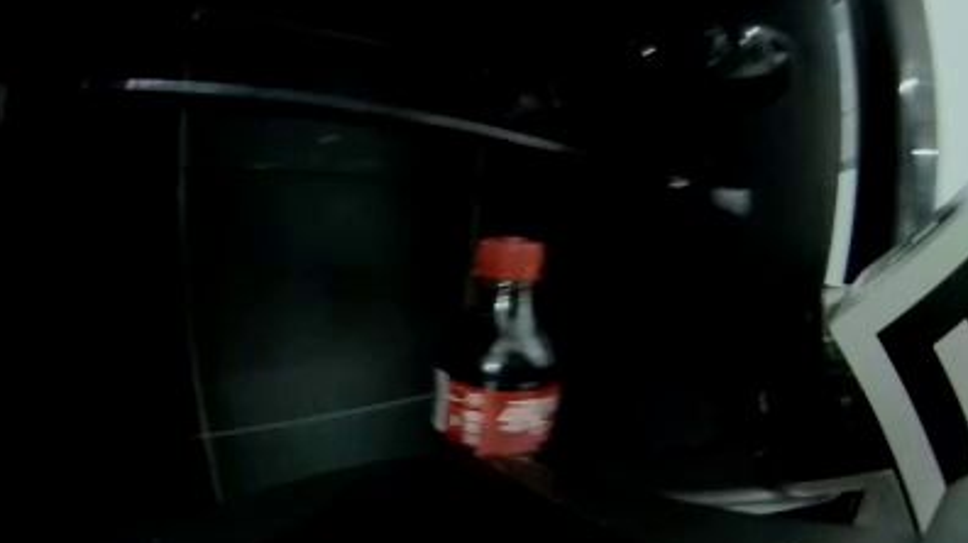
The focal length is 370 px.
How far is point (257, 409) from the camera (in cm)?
27.5
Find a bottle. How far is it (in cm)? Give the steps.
Location: (495, 382)
Opposite edges: (443, 347), (551, 347)
Size in pixels = 551 - 443 = 108 px
True size ≈ 4.9 cm
Distance from the camera = focal length · true size / size in pixels = 370 · 4.9 / 108 = 16.8 cm
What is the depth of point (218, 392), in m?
0.26
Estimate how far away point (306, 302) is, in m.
0.29
